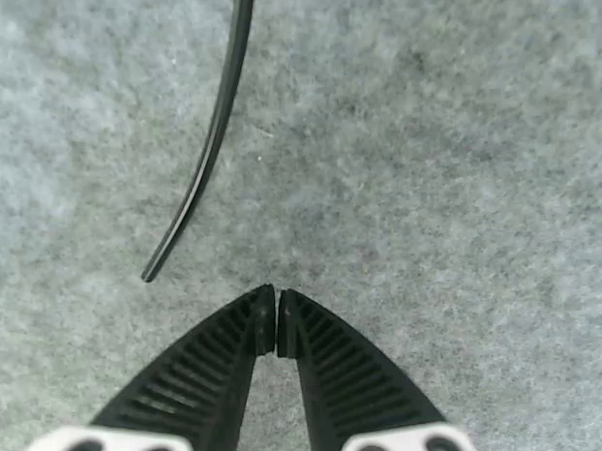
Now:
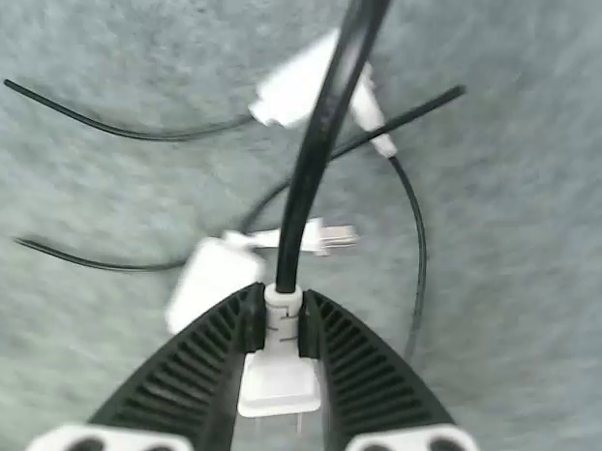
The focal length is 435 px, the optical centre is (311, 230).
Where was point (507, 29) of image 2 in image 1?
out of view
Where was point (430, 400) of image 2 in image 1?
on the gripper
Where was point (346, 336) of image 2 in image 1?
on the gripper
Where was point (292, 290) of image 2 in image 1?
moved
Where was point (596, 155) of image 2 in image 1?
out of view
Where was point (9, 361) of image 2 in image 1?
out of view
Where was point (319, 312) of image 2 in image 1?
on the gripper
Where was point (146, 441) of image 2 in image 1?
on the gripper
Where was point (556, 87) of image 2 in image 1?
out of view
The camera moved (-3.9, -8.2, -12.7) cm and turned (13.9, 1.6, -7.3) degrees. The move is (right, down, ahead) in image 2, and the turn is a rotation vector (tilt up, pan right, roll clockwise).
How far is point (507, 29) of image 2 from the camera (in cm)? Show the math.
Same point in image 1: out of view, so can't triangulate
Estimated depth ≈ 23.4 cm
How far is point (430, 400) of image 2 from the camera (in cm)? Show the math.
Same point in image 1: it moves with the camera, so can't triangulate
Estimated depth ≈ 8.7 cm
